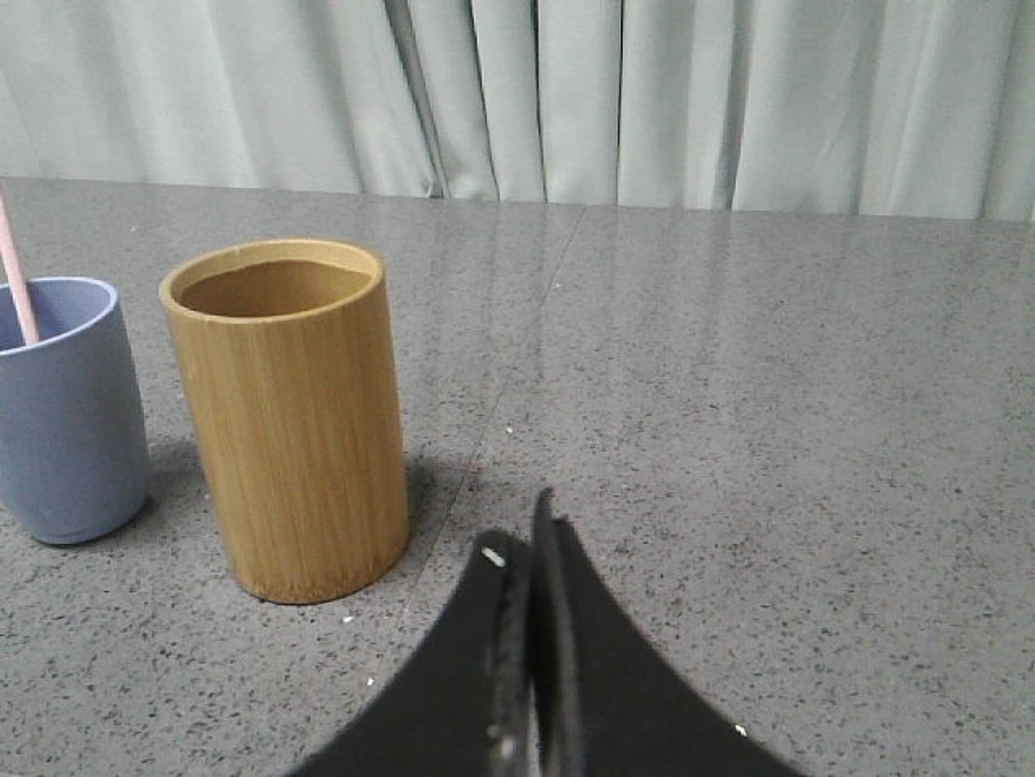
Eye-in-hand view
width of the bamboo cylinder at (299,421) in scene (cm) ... 8
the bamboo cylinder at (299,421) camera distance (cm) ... 29
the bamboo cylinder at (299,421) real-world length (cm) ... 15
